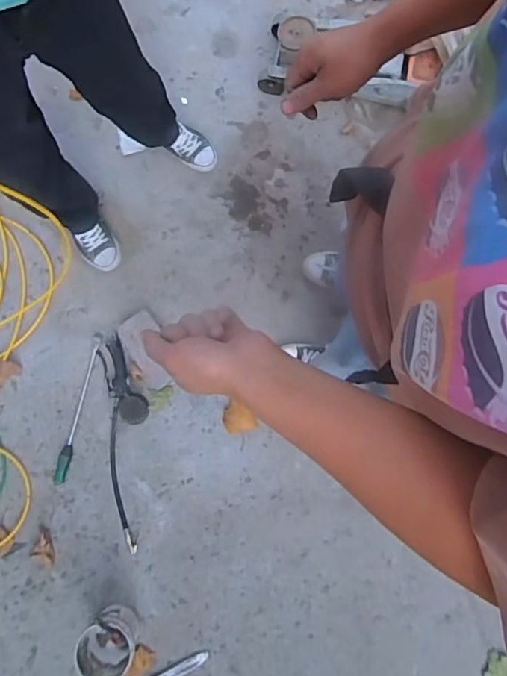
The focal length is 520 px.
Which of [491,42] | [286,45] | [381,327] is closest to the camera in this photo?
[491,42]

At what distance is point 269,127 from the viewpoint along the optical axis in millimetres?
1442

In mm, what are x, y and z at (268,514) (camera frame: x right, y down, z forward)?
(38, 420, 1363)

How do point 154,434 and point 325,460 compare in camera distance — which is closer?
point 325,460

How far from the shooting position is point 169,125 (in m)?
1.319

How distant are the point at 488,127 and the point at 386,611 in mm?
1334

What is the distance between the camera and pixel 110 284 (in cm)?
139.5

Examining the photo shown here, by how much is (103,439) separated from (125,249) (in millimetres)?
489

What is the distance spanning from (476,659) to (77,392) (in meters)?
1.118

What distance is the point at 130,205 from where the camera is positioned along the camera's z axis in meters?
1.408

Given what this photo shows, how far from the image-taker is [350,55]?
449 mm

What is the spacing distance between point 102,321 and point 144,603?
66.6 centimetres

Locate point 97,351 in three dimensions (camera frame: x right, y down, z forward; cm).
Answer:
(-40.2, 2.1, 137.2)

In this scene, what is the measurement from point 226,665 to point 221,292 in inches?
33.90

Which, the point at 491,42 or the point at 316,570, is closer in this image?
the point at 491,42

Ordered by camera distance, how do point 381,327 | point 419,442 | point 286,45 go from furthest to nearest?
1. point 286,45
2. point 381,327
3. point 419,442

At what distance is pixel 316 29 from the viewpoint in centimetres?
133.2

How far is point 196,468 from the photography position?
4.459 feet

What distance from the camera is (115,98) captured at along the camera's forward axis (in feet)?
3.567

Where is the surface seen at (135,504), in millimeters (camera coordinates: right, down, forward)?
(-287, 392, 1358)

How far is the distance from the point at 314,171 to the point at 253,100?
0.943 ft

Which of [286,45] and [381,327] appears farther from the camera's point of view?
[286,45]

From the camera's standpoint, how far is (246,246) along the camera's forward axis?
1.410 m
